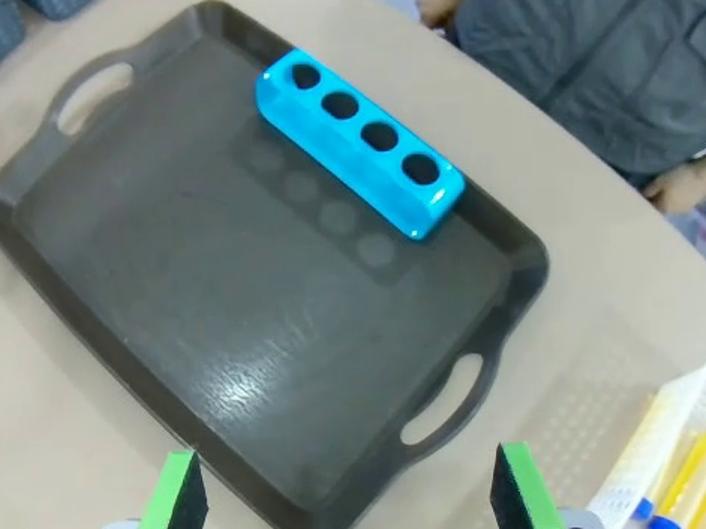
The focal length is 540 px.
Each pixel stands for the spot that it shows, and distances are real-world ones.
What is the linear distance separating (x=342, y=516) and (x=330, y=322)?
13.8 cm

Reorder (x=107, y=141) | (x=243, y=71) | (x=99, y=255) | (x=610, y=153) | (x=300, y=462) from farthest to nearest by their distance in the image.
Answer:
1. (x=610, y=153)
2. (x=243, y=71)
3. (x=107, y=141)
4. (x=99, y=255)
5. (x=300, y=462)

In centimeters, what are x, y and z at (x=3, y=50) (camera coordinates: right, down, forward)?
(-35.2, -22.6, 44.6)

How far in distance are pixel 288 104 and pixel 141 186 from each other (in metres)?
0.136

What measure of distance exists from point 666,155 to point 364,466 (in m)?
0.482

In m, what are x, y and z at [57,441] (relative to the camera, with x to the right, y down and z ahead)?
(-0.221, 0.129, 0.351)

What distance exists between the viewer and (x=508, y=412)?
39.0cm

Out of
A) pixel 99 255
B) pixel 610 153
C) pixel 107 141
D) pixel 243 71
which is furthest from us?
pixel 610 153

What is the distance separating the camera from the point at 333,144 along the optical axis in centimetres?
39.7

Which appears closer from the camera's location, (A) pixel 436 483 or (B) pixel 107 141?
(A) pixel 436 483

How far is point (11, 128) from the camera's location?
1.409 feet

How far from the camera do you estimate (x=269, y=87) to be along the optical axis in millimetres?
399

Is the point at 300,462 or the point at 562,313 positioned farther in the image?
the point at 562,313

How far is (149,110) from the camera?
0.440 metres

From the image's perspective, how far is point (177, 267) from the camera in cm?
39.8

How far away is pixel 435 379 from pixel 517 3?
38.8 cm

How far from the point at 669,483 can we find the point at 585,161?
0.964ft

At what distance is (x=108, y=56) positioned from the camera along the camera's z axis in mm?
419

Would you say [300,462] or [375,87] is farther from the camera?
[375,87]

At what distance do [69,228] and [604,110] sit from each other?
531 millimetres

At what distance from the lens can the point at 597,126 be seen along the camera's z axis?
0.554 metres

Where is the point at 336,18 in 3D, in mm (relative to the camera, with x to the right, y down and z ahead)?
(-15, -240, 494)

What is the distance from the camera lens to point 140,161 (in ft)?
1.389
